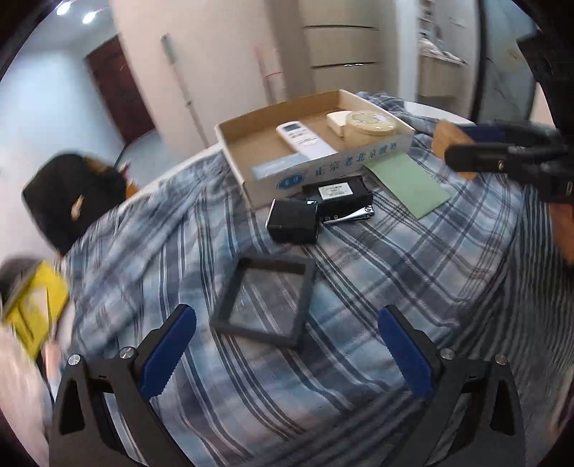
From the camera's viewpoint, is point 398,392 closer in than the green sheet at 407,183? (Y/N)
Y
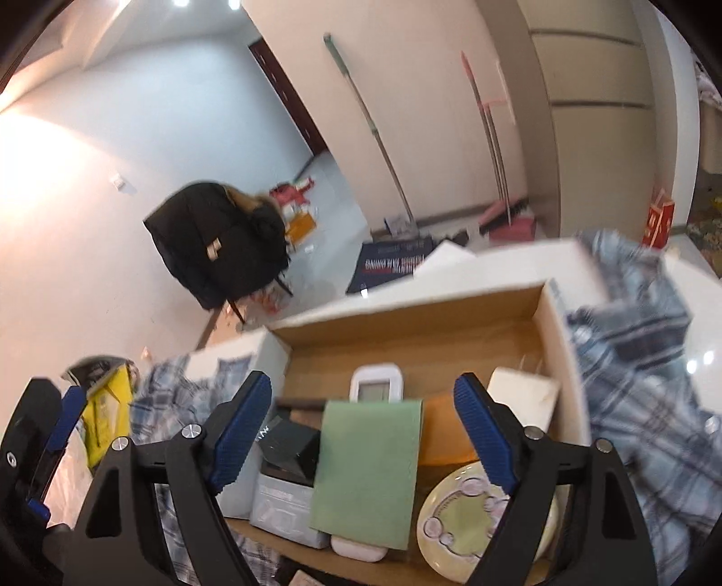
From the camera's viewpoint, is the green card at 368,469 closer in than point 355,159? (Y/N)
Y
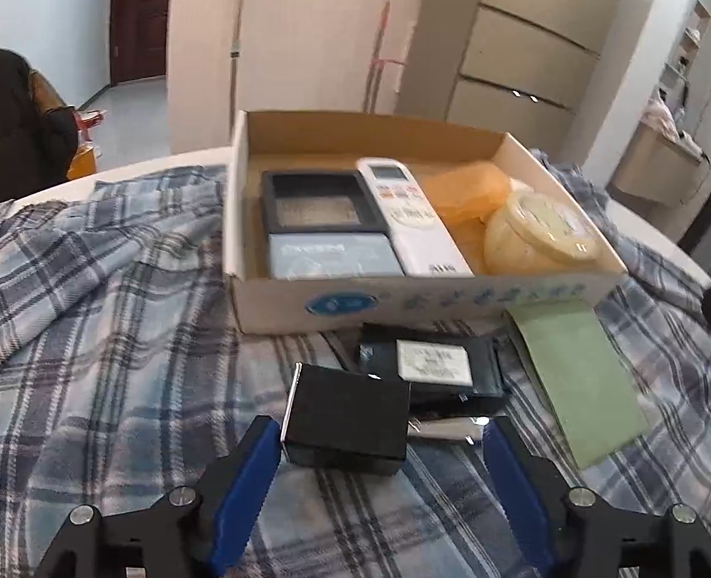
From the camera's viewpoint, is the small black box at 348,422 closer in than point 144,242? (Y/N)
Y
